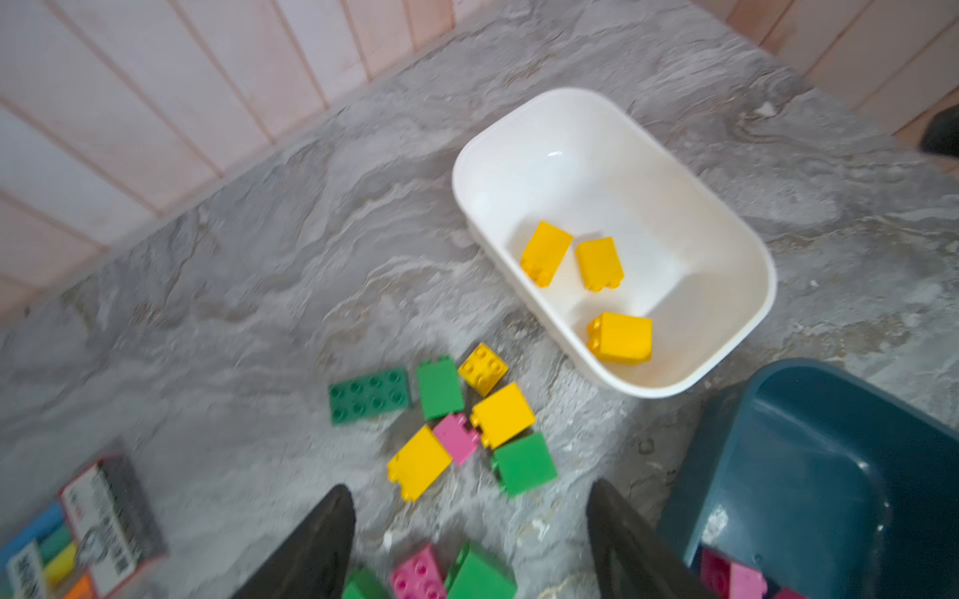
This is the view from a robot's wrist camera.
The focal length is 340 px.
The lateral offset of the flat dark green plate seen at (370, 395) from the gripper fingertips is 78 millimetres left.
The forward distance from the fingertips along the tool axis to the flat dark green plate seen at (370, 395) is 156 millimetres.
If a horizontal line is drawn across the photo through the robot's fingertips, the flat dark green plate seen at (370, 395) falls above it.
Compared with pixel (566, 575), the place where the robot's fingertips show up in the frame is higher.
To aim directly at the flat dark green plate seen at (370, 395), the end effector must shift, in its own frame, down.
